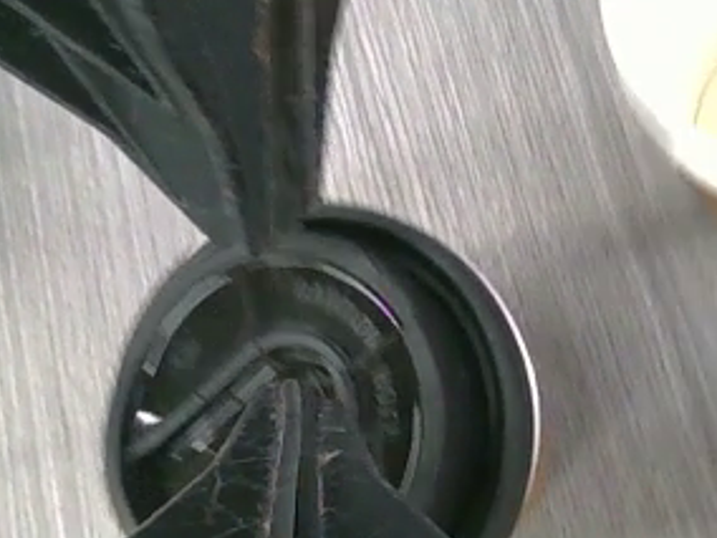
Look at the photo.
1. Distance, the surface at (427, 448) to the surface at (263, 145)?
Around 60 mm
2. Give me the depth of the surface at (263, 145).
Around 130 mm
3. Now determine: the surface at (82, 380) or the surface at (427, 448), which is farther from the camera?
The surface at (82, 380)
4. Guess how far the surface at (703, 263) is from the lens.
Around 265 mm
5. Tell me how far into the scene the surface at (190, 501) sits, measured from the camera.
Around 98 mm
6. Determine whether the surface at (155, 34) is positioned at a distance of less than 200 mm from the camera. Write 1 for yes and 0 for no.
1
